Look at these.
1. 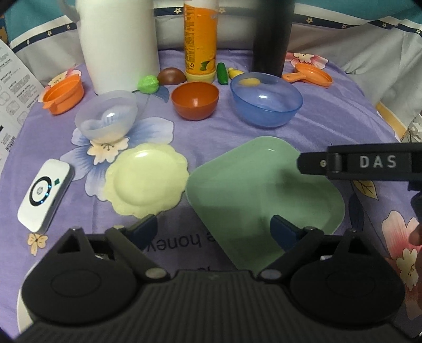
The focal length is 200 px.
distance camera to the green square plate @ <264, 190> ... 20.3 centimetres
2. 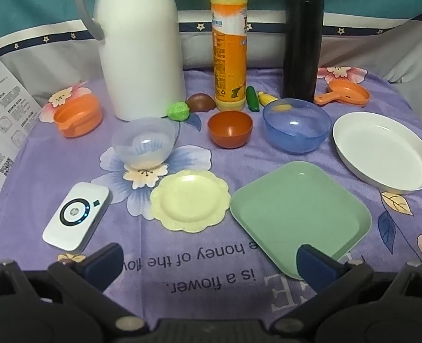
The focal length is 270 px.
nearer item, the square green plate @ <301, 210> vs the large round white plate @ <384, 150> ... the square green plate
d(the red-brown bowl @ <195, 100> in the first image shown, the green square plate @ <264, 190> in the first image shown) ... 16.1 centimetres
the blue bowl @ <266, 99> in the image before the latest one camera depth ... 30.4 centimetres
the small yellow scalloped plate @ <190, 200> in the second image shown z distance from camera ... 32.6 centimetres
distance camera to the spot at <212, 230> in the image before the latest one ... 17.3 centimetres
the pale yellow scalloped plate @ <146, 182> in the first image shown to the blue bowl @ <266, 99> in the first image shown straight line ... 23.1 centimetres
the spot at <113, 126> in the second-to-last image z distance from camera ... 21.1 centimetres
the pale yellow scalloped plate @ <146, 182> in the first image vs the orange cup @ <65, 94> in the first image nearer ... the pale yellow scalloped plate
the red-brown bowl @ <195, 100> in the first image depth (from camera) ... 27.1 centimetres
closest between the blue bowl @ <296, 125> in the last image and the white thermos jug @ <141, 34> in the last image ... the white thermos jug
